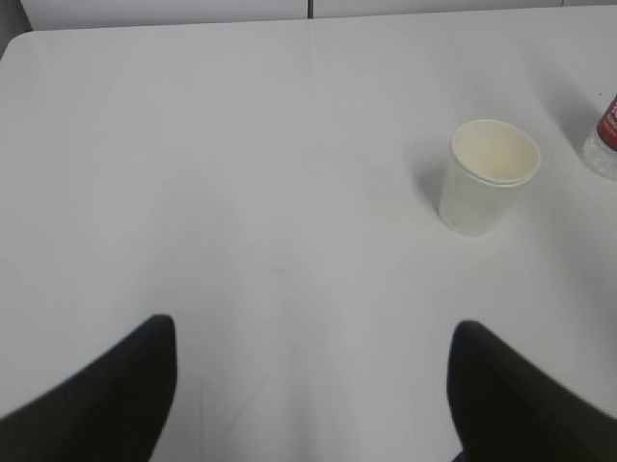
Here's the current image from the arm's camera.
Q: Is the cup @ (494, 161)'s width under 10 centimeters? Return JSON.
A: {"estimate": true}
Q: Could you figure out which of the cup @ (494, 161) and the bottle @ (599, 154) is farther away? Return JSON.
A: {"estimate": "bottle"}
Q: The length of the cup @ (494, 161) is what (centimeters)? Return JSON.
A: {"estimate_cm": 9.9}
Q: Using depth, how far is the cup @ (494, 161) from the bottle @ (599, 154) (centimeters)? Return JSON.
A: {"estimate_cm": 14.3}
